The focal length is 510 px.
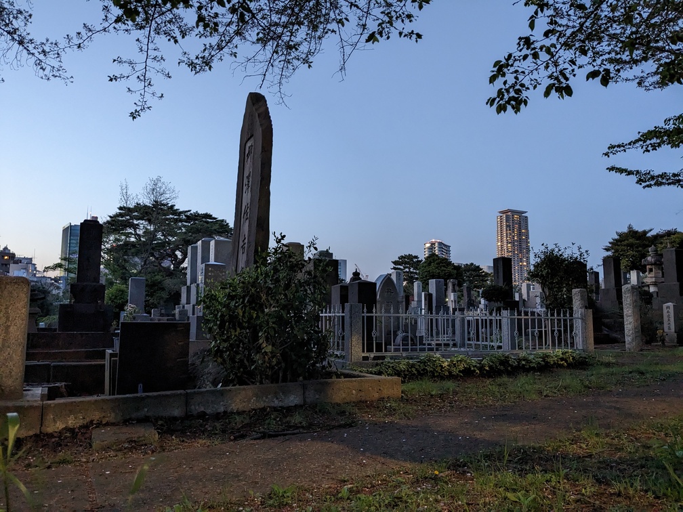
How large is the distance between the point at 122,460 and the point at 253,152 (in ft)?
17.1

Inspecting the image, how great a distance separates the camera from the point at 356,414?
5.20 metres

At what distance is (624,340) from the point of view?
16547mm

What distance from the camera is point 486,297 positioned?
18.5 metres

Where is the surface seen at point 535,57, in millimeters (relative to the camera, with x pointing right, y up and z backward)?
(1854, 1900, -4887)

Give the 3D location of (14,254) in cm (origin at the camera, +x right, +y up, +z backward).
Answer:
(-1649, 5, -2581)

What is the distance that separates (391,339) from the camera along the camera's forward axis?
10742mm

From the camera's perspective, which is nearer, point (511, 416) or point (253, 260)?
point (511, 416)

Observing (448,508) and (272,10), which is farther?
(272,10)

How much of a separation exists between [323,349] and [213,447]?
2.09 m

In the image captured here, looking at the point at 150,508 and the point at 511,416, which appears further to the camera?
the point at 511,416

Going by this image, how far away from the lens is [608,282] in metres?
20.7

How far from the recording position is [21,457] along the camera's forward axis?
12.5ft

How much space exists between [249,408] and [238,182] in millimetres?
4570

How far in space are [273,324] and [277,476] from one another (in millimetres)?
2294

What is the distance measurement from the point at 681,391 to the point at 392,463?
5404 millimetres

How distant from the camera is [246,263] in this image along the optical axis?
7559 mm

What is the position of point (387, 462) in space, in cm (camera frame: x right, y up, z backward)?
(32, -144, -356)

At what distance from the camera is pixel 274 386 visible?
536 centimetres

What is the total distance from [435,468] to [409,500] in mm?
613

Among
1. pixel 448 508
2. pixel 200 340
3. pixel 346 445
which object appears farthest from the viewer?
pixel 200 340

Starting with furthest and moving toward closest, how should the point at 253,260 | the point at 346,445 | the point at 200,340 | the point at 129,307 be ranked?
the point at 129,307 → the point at 200,340 → the point at 253,260 → the point at 346,445

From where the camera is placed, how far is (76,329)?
13180 millimetres
